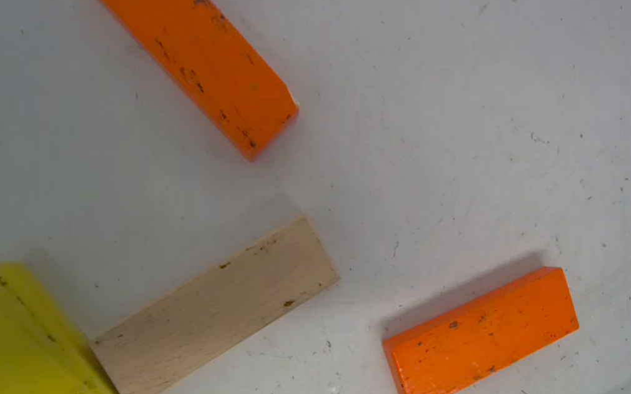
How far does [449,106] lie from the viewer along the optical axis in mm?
193

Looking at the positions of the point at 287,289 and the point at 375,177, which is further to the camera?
the point at 375,177

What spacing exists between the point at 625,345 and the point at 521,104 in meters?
0.127

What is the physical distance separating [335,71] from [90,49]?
93mm

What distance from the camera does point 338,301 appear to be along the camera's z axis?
178mm

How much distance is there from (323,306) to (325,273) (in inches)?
0.79

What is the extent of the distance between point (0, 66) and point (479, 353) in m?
0.211

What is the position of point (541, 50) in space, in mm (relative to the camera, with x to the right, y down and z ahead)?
(110, -65, 203)

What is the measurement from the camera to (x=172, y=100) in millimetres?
177

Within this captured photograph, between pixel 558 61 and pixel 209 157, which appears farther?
pixel 558 61

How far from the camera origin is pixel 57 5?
0.575 ft

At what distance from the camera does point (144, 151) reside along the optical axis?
0.570ft

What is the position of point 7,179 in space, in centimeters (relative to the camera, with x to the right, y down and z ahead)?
(-10.9, -0.4, 16.7)

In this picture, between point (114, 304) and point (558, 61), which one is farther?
point (558, 61)

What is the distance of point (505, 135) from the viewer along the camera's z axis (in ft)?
0.642

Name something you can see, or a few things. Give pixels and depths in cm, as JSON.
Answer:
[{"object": "yellow block", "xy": [44, 383], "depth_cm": 14.9}, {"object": "spare pale block", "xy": [217, 311], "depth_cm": 15.8}]

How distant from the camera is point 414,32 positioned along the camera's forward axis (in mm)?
194

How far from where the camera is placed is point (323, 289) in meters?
0.164
